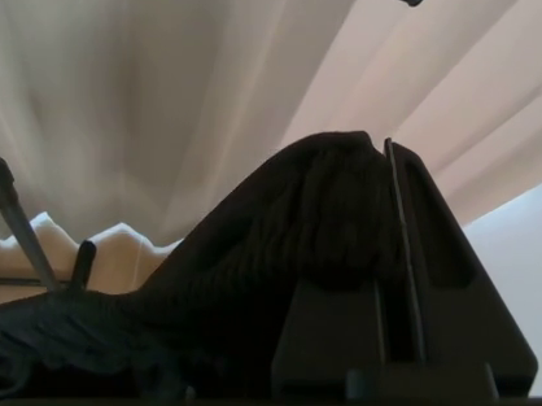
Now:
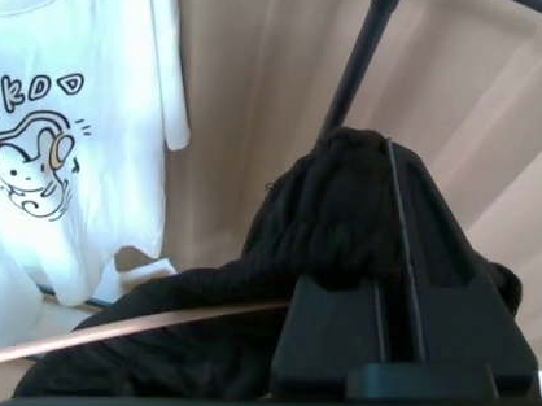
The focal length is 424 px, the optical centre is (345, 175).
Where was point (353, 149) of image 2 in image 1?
on the gripper
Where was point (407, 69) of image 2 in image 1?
out of view
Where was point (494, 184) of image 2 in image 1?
[295, 98]
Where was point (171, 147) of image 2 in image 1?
out of view
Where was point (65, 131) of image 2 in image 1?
out of view
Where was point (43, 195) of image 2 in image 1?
out of view
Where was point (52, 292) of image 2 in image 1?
out of view
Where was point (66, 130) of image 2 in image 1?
out of view
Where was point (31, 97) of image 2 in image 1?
out of view
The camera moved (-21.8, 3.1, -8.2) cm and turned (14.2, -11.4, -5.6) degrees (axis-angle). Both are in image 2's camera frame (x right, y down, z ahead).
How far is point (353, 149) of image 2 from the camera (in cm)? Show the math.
In image 1: it moves with the camera, so can't triangulate
Depth ≈ 11.5 cm
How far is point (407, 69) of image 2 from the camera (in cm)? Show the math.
In image 1: out of view, so can't triangulate
Depth ≈ 66.0 cm
